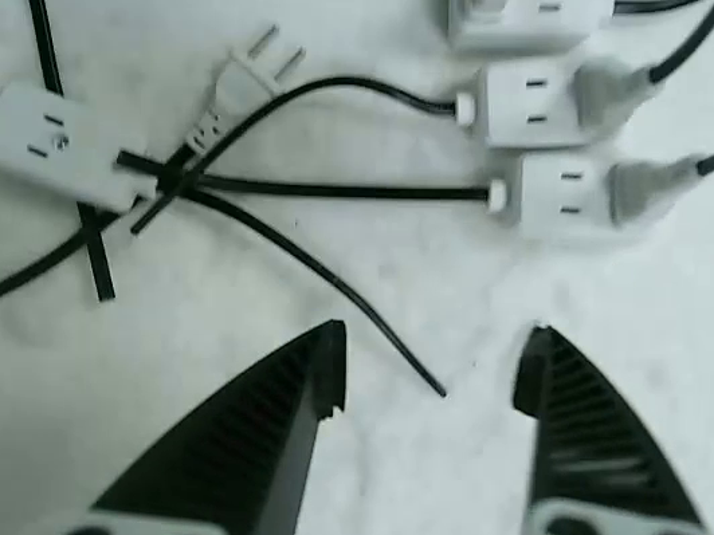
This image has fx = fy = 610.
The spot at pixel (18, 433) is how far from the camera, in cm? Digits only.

23.0

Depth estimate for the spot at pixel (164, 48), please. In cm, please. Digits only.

22.4

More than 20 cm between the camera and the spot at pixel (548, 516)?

No

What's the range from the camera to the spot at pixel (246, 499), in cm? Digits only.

8.6

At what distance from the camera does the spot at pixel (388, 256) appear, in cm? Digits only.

22.3

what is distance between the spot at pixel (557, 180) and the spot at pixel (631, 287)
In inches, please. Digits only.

2.1

